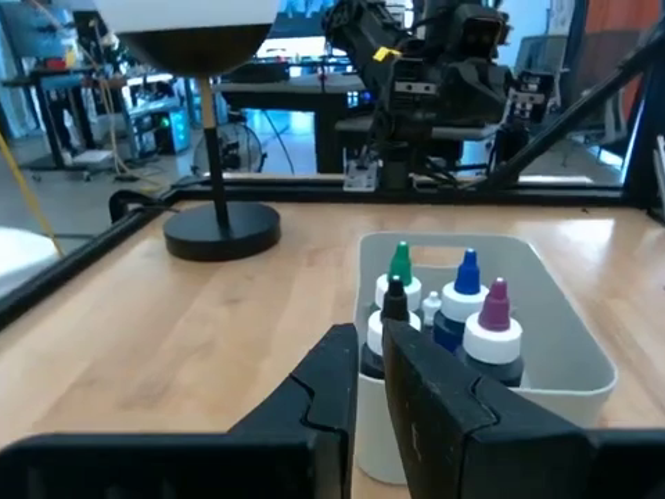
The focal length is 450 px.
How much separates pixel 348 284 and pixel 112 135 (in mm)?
4598

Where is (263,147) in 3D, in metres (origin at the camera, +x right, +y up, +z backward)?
(-0.522, 0.771, -3.405)

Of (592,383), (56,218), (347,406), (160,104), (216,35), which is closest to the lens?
(347,406)

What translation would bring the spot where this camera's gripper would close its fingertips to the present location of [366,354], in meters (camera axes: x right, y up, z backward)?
(0.010, -0.036, -0.133)

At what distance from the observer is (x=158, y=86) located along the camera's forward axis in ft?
15.261

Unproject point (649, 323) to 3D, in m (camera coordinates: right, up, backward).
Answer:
(0.293, -0.069, -0.417)

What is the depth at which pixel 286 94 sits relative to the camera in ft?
3.979

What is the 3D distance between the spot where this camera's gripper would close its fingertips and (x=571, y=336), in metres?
0.225

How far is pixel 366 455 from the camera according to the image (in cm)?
26.2

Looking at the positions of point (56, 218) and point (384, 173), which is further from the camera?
point (56, 218)

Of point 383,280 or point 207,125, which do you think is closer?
point 383,280

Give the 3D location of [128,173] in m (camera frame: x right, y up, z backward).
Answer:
(-1.850, 0.682, -4.015)

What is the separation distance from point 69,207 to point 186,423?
3.500 m

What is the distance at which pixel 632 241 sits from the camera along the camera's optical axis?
591 millimetres

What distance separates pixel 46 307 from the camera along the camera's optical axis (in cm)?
45.6

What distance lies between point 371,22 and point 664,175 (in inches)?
18.85

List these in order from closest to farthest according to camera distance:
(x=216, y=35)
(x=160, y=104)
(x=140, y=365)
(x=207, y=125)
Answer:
(x=140, y=365)
(x=216, y=35)
(x=207, y=125)
(x=160, y=104)

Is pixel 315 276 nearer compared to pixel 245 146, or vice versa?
pixel 315 276

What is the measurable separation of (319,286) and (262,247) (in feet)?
0.396

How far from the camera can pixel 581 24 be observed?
13.273 ft

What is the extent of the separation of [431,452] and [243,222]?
1.789ft

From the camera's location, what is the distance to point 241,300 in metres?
0.463

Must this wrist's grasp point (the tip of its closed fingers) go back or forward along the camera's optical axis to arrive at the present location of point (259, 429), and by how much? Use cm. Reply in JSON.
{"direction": "back", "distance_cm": 5.2}

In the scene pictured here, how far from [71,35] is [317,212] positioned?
420.1 cm

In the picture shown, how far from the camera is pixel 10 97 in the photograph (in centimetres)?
456.4

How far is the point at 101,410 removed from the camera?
1.054 ft

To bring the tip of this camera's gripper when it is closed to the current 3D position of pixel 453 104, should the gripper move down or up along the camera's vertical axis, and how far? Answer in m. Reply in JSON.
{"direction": "up", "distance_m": 0.171}
